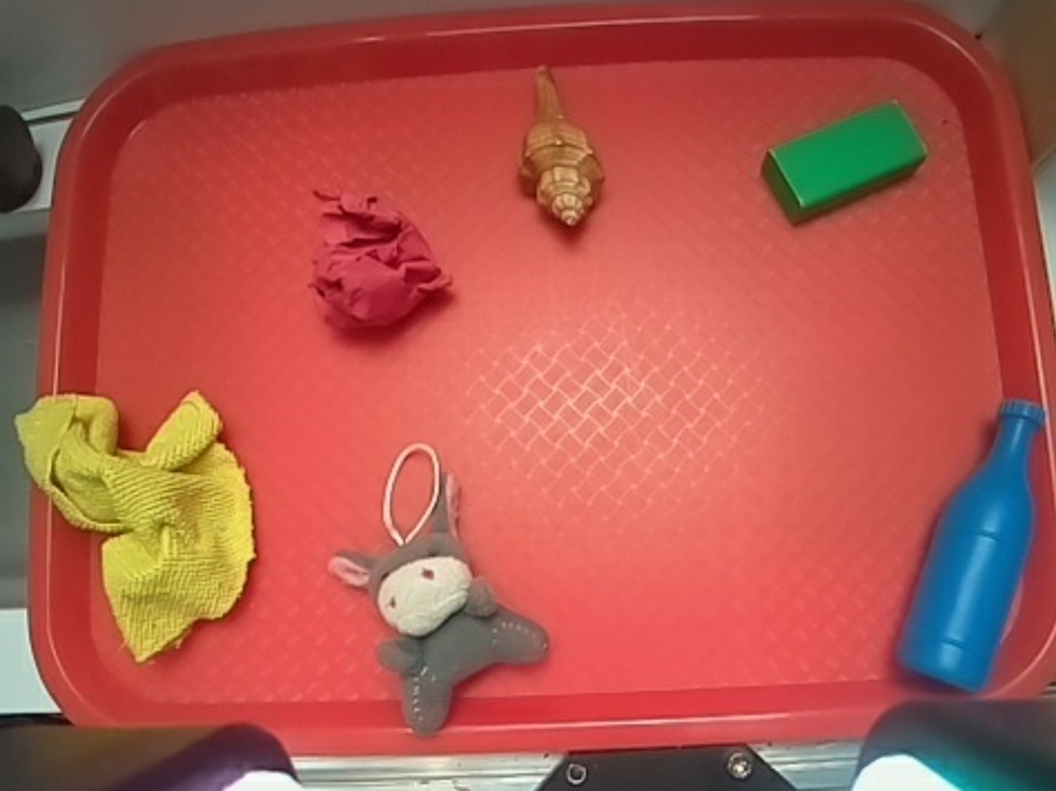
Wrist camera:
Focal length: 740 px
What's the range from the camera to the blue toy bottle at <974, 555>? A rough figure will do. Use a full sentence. The distance from the camera to the blue toy bottle at <974, 555> is 10 inches.
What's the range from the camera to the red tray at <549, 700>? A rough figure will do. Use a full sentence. The distance from the camera to the red tray at <549, 700> is 11 inches.
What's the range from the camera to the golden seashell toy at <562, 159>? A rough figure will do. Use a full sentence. The distance from the camera to the golden seashell toy at <562, 159> is 11 inches.
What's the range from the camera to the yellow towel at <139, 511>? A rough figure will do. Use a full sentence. The distance from the camera to the yellow towel at <139, 511> is 11 inches.
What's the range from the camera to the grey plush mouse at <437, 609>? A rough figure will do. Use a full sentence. The distance from the camera to the grey plush mouse at <437, 609> is 10 inches.
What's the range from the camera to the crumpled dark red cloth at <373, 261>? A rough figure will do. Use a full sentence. The distance from the camera to the crumpled dark red cloth at <373, 261> is 11 inches.
